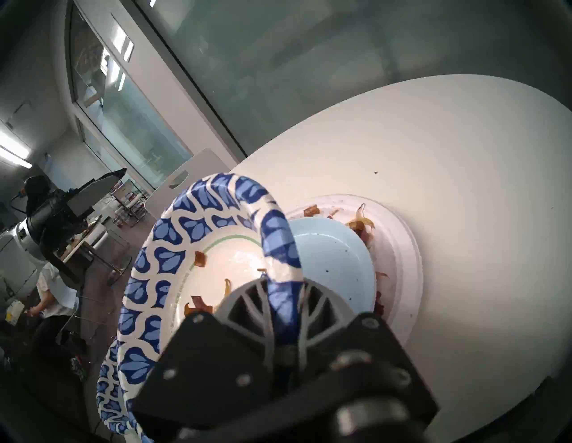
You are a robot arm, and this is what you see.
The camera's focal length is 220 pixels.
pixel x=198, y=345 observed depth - 6.2 centimeters
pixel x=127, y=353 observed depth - 15.9 centimeters
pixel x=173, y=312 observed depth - 19.6 centimeters
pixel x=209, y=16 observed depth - 74.4 centimeters
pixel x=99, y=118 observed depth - 284.2 centimeters
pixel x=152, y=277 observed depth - 19.2 centimeters
